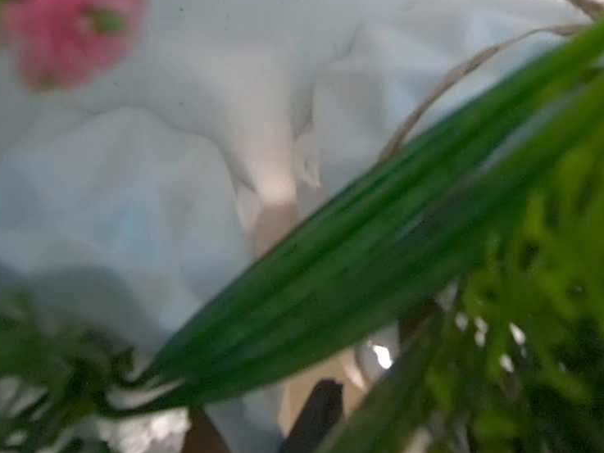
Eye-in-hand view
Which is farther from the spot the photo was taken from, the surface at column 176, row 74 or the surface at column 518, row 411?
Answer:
the surface at column 176, row 74
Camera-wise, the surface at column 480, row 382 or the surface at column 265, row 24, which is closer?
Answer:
the surface at column 480, row 382
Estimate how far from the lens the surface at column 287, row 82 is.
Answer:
about 14.8 cm
